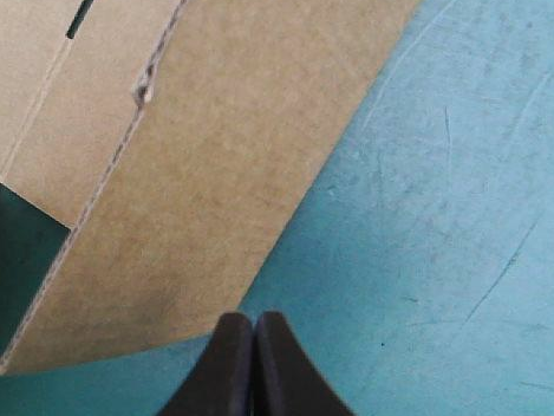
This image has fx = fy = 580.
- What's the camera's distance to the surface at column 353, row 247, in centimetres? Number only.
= 21.5
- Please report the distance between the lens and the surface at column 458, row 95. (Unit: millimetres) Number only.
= 211
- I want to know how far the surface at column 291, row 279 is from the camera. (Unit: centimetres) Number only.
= 21.7
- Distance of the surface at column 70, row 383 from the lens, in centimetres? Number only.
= 22.1
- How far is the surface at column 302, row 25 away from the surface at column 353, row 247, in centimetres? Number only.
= 10.1
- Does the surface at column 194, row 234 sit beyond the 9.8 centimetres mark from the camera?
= yes
